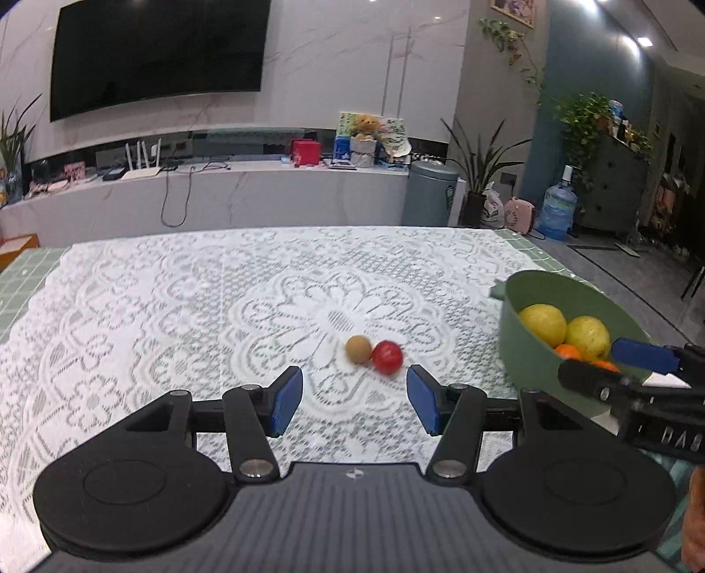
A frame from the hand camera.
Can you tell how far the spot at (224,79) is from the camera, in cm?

Approximately 127cm

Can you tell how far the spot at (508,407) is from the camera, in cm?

Approximately 9cm

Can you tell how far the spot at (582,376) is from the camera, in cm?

Approximately 16cm

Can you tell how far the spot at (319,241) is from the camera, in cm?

Approximately 55cm

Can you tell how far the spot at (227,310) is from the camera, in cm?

Approximately 36cm

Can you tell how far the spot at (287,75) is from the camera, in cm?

Approximately 143cm

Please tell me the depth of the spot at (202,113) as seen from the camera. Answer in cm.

Approximately 140cm

